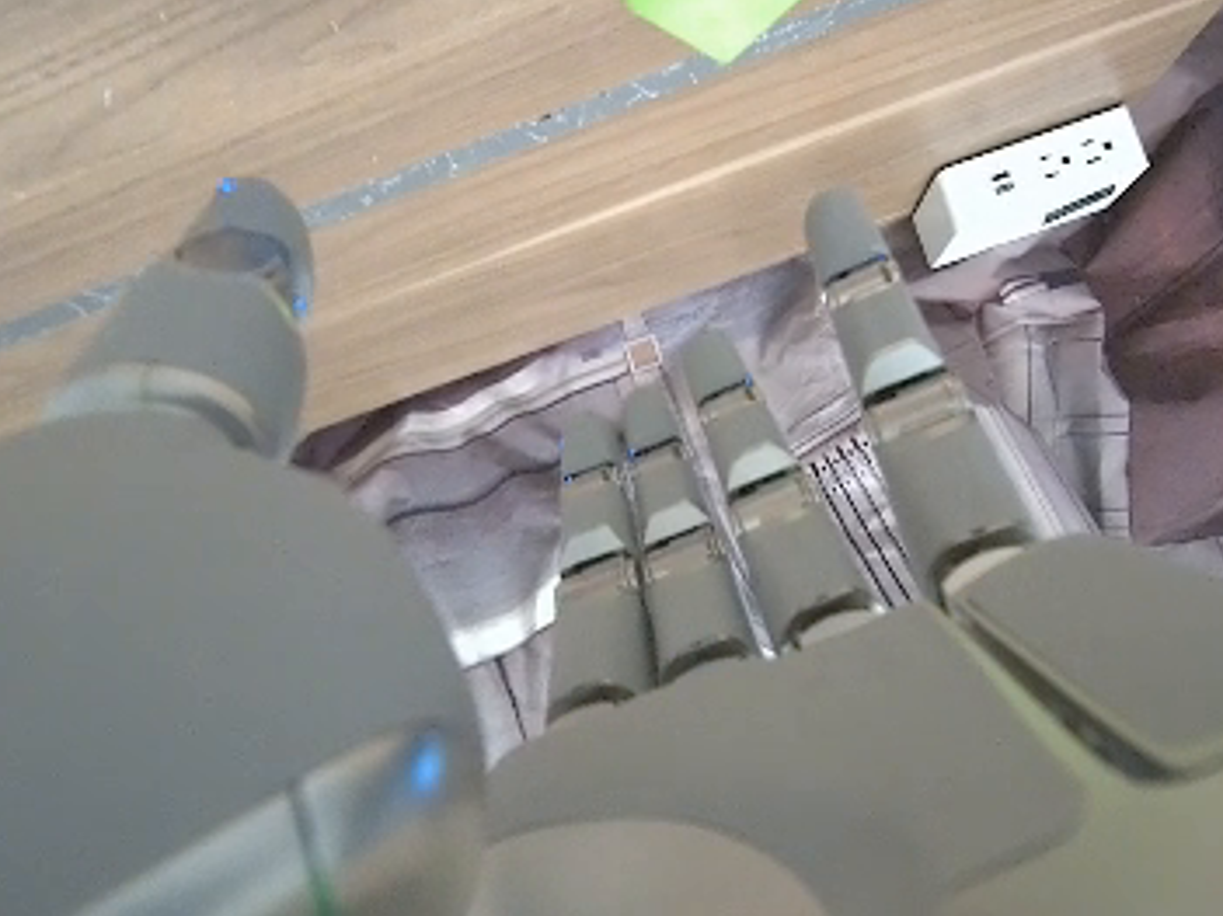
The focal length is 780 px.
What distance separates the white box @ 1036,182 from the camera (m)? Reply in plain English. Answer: The camera sees the white box @ 1036,182 at a depth of 0.538 m.
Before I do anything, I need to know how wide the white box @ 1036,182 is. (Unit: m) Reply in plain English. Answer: The width of the white box @ 1036,182 is 0.069 m.
